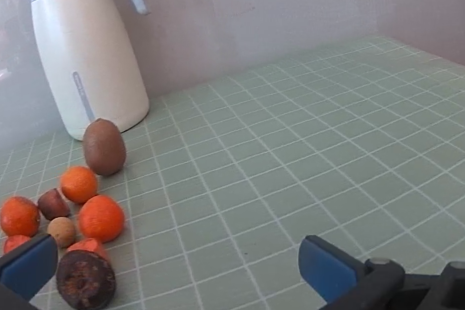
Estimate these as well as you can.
> How wide is the brown oval fruit at (x=103, y=147) where the fingers would close on it, in cm?
A grasp on the brown oval fruit at (x=103, y=147) requires a jaw opening of about 4.5 cm.
> how far apart the brown oval fruit at (x=103, y=147) and the dark brown round fruit at (x=83, y=276)
Answer in cm.
The vector from the brown oval fruit at (x=103, y=147) to the dark brown round fruit at (x=83, y=276) has a length of 17.5 cm.
> Which is the more faraway one, the small brown fruit at (x=61, y=229) or the brown oval fruit at (x=103, y=147)?
Ranking the small brown fruit at (x=61, y=229) and the brown oval fruit at (x=103, y=147) by depth, the farther comes out as the brown oval fruit.
